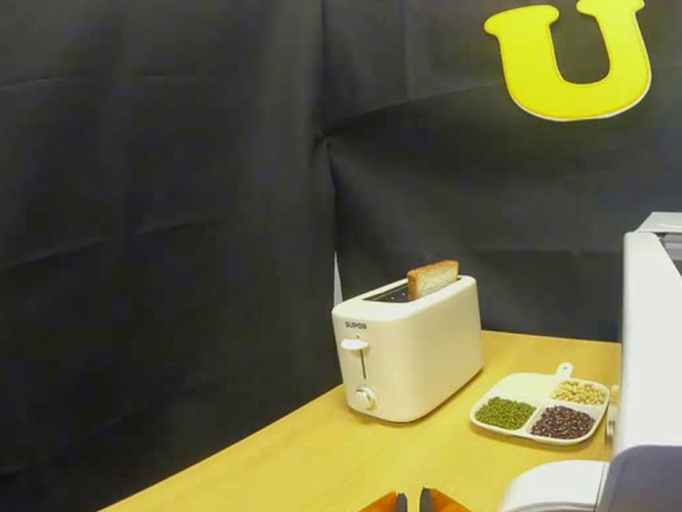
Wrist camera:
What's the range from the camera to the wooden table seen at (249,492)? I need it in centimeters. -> 40.3
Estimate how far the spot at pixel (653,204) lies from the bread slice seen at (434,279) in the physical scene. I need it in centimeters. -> 41.6
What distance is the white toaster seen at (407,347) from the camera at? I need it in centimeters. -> 47.7
